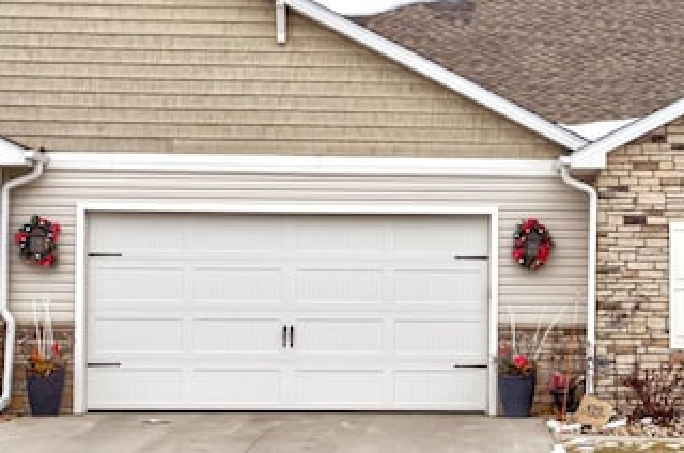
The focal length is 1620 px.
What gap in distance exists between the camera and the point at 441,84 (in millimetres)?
17224

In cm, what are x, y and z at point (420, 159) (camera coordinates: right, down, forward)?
(83, -72, 1724)

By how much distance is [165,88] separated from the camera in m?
17.5

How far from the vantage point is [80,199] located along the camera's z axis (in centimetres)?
1738

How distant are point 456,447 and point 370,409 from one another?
3029 millimetres

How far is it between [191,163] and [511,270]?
3582mm

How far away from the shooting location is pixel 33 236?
17.2 meters

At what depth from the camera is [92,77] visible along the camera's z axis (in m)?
17.5

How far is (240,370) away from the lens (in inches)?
686

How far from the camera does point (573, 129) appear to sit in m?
18.2

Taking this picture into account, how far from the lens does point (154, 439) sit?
49.6 feet

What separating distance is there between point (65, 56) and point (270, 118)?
90.7 inches

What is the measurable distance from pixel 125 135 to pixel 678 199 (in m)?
5.89

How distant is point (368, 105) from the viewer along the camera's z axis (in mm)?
17353

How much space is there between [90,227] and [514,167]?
454cm

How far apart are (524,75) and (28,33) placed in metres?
5.91

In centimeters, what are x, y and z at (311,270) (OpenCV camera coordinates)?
(-33, 47, 1743)

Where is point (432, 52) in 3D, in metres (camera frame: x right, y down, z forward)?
(1.13, -2.17, 20.13)
